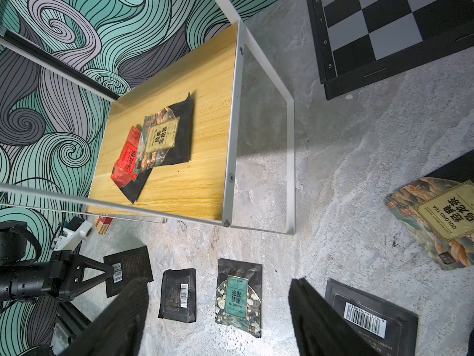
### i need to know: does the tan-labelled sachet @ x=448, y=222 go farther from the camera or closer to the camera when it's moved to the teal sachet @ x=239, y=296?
Farther

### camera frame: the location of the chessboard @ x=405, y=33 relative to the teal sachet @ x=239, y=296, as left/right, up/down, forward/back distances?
Right by 17 centimeters, up by 32 centimeters, back by 8 centimeters

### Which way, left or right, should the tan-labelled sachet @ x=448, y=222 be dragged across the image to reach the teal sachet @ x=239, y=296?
Left

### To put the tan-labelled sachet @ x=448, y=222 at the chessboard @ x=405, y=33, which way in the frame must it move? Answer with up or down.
Up

